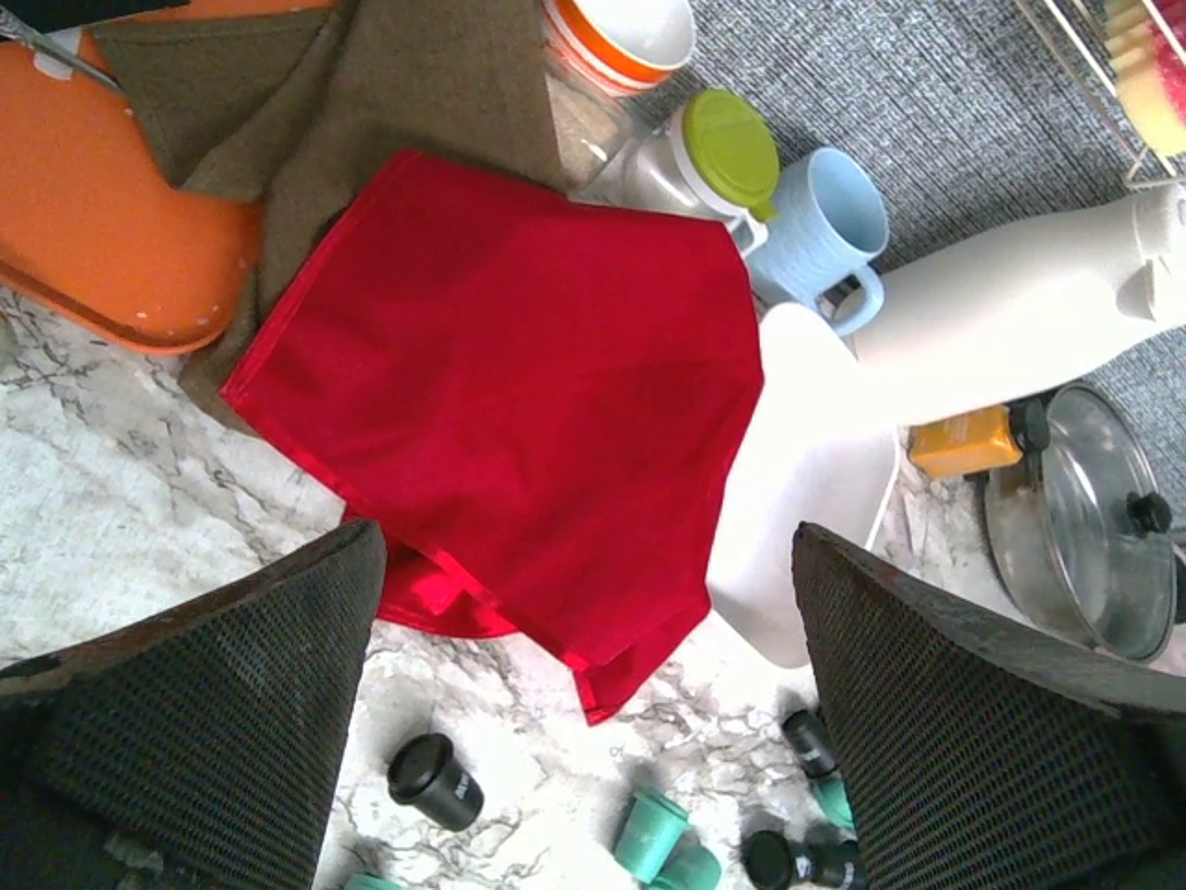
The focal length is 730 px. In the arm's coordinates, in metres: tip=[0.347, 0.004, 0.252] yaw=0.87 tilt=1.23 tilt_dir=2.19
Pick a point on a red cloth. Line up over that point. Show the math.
Red cloth: pixel (512, 369)
Going straight down, the gripper lands at: (288, 600)
Gap right in the picture ≈ 0.093 m
Gap up in the picture ≈ 0.123 m
Picture right, in the arm's axes = (cos(yaw), sin(yaw)) = (cos(0.87), sin(0.87)) = (0.645, 0.764)
Picture up, in the arm's axes = (-sin(yaw), cos(yaw)) = (-0.764, 0.645)
Move = gap right × picture right + gap up × picture up = 0.093 × (0.645, 0.764) + 0.123 × (-0.764, 0.645) = (-0.034, 0.150) m
Target = tip + move = (0.347, 0.004) + (-0.034, 0.150) = (0.313, 0.154) m
Length of the move = √((-0.034)² + 0.150²) = 0.154 m
Lined up to begin with (within 0.02 m)? 0.154 ≥ 0.02, so no
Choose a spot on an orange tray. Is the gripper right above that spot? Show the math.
Orange tray: pixel (141, 260)
Going straight down, the gripper lands at: (288, 600)
Gap right in the picture ≈ -0.084 m
Gap up in the picture ≈ 0.152 m
Picture right, in the arm's axes = (cos(yaw), sin(yaw)) = (cos(0.87), sin(0.87)) = (0.645, 0.764)
Picture up, in the arm's axes = (-sin(yaw), cos(yaw)) = (-0.764, 0.645)
Move = gap right × picture right + gap up × picture up = -0.084 × (0.645, 0.764) + 0.152 × (-0.764, 0.645) = (-0.170, 0.034) m
Target = tip + move = (0.347, 0.004) + (-0.170, 0.034) = (0.177, 0.038) m
Length of the move = √((-0.170)² + 0.034²) = 0.173 m
Lined up (within 0.02 m)? 0.173 ≥ 0.02, so no
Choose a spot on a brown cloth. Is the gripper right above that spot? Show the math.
Brown cloth: pixel (282, 110)
Going straight down, the gripper lands at: (288, 600)
Gap right in the picture ≈ -0.034 m
Gap up in the picture ≈ 0.251 m
Picture right, in the arm's axes = (cos(yaw), sin(yaw)) = (cos(0.87), sin(0.87)) = (0.645, 0.764)
Picture up, in the arm's axes = (-sin(yaw), cos(yaw)) = (-0.764, 0.645)
Move = gap right × picture right + gap up × picture up = -0.034 × (0.645, 0.764) + 0.251 × (-0.764, 0.645) = (-0.214, 0.136) m
Target = tip + move = (0.347, 0.004) + (-0.214, 0.136) = (0.133, 0.140) m
Length of the move = √((-0.214)² + 0.136²) = 0.254 m
Lined up (within 0.02 m)? 0.254 ≥ 0.02, so no
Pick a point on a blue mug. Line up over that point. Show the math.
Blue mug: pixel (829, 227)
Going straight down, the gripper lands at: (288, 600)
Gap right in the picture ≈ 0.312 m
Gap up in the picture ≈ 0.262 m
Picture right, in the arm's axes = (cos(yaw), sin(yaw)) = (cos(0.87), sin(0.87)) = (0.645, 0.764)
Picture up, in the arm's axes = (-sin(yaw), cos(yaw)) = (-0.764, 0.645)
Move = gap right × picture right + gap up × picture up = 0.312 × (0.645, 0.764) + 0.262 × (-0.764, 0.645) = (0.001, 0.407) m
Target = tip + move = (0.347, 0.004) + (0.001, 0.407) = (0.348, 0.411) m
Length of the move = √(0.001² + 0.407²) = 0.407 m
Lined up to begin with (within 0.02 m)? 0.407 ≥ 0.02, so no
